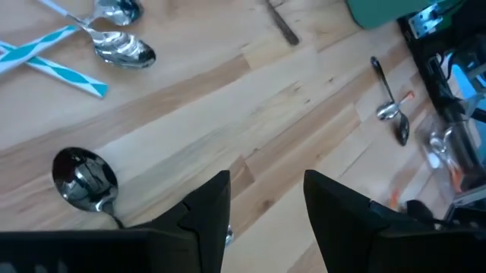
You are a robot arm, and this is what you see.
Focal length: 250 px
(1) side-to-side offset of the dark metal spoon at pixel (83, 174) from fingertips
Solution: Left by 0.155 m.
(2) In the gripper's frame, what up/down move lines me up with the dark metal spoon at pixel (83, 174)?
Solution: Down by 0.049 m.
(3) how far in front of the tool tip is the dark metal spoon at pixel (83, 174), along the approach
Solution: Approx. 0.097 m.
